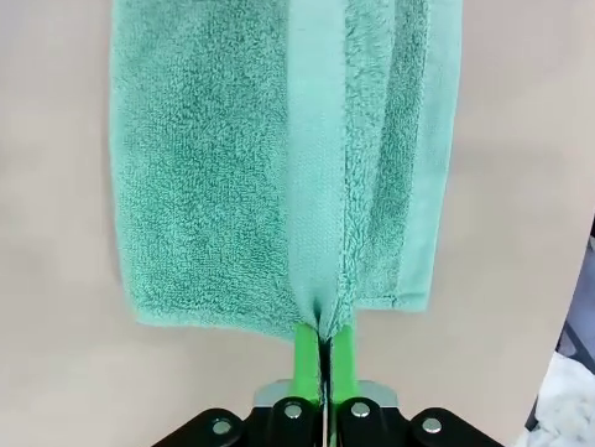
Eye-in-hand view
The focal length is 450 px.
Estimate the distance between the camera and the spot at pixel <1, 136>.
19.9 centimetres
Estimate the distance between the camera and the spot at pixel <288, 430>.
9.4 centimetres
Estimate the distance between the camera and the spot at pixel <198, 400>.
25.6 centimetres
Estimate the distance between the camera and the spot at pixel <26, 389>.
24.9 centimetres
